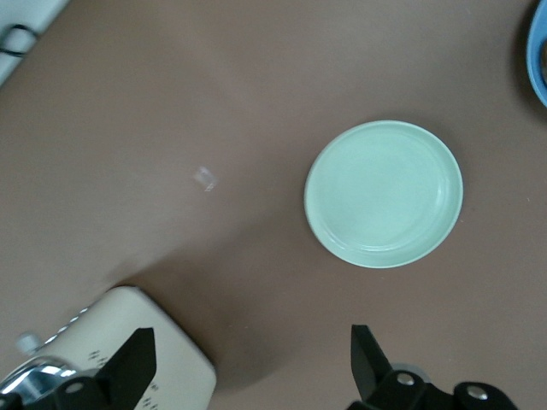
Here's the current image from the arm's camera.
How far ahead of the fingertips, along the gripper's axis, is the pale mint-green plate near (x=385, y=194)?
29.0 cm
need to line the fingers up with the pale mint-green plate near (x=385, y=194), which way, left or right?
right
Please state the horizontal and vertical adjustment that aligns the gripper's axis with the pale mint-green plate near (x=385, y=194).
15.7 cm right, then 5.6 cm up
